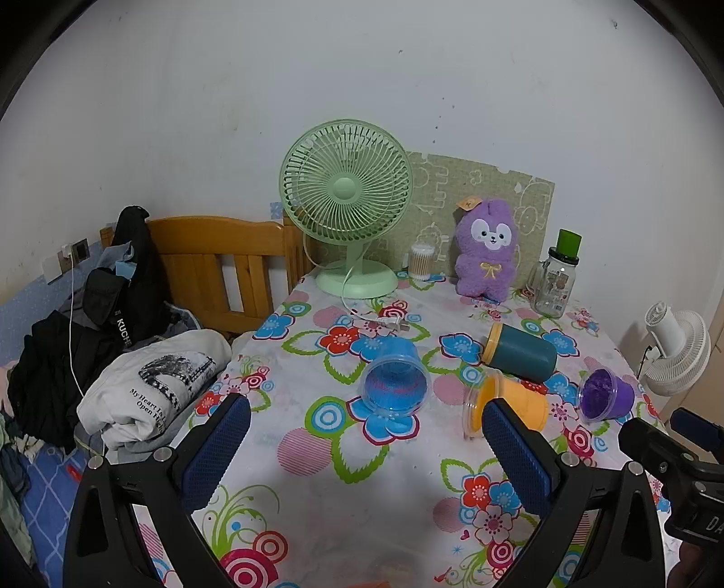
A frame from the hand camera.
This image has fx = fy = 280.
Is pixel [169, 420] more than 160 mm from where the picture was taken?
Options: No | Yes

Yes

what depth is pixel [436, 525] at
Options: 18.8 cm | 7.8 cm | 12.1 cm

18.8 cm

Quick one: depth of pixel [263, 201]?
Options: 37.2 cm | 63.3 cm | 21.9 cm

63.3 cm

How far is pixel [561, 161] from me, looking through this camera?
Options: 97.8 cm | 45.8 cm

45.8 cm

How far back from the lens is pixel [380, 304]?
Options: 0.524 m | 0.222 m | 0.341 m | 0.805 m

0.524 m

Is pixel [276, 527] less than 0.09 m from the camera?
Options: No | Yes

No

